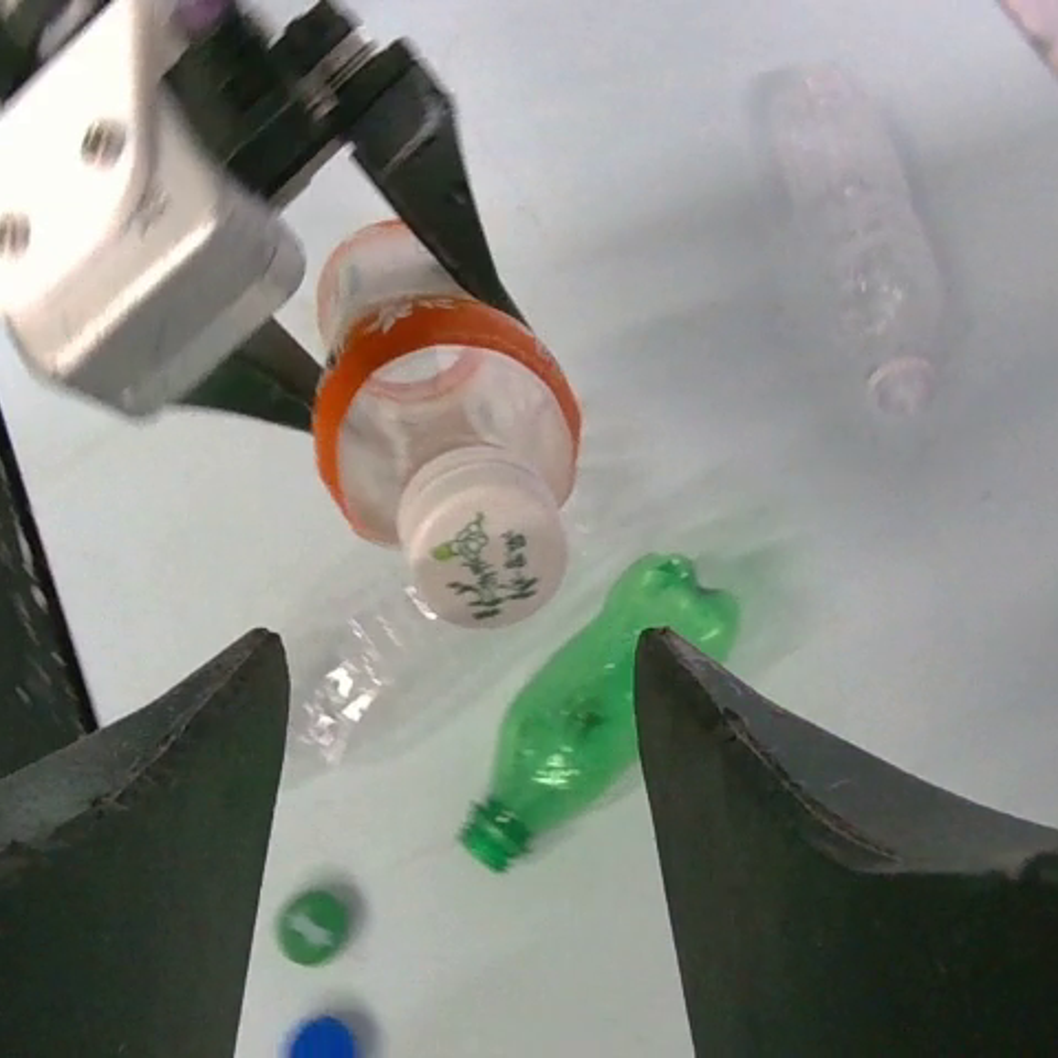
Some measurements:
> The direction from the white cap at (477, 516) to the green bottle in the image: down or up?
[1] down [2] up
[1] down
> Looking at the white cap at (477, 516), would the green cap at (314, 915) have to come closer to the camera or go farther from it to end up there?
[1] farther [2] closer
[2] closer
> To land on the green bottle, should the green cap at (314, 915) move up or down on screen?
[1] down [2] up
[2] up
> In the frame, is the green cap at (314, 915) to the right or to the left of the white cap at (477, 516)?
[1] right [2] left
[2] left
> Measured from the camera, is the green bottle closer or farther than the white cap at (477, 516)?
[1] closer [2] farther
[2] farther
> Would a person carrying the green cap at (314, 915) over to the green bottle have to move it toward the right or the left side of the photo?
[1] right [2] left
[1] right
> Do you think the white cap at (477, 516) is narrow enough for the gripper fingers if they open to 6.5 cm?
[1] Yes [2] No
[1] Yes
